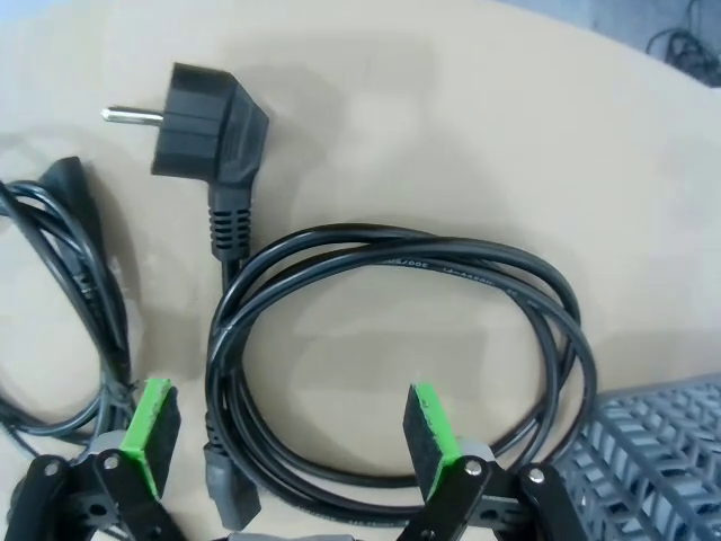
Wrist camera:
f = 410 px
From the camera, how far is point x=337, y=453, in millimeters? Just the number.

182

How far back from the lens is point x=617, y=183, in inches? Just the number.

6.0

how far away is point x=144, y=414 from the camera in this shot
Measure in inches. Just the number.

3.9

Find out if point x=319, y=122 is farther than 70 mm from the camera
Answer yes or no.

Yes.

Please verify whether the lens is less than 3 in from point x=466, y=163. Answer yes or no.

No.

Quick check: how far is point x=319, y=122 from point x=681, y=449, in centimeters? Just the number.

20.3

